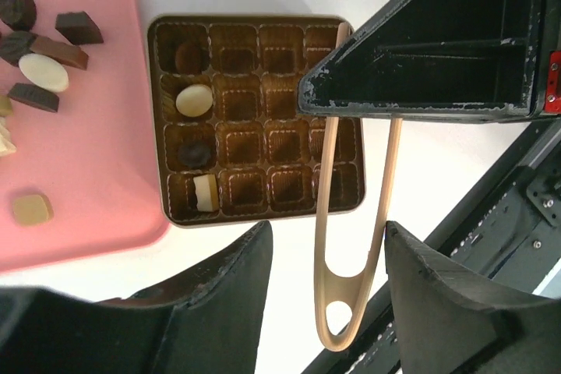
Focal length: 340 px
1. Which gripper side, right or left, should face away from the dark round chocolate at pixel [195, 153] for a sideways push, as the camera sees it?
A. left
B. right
B.
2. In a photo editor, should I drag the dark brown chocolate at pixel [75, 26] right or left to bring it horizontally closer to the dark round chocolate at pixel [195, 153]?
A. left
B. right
B.
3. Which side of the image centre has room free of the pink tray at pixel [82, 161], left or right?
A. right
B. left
A.
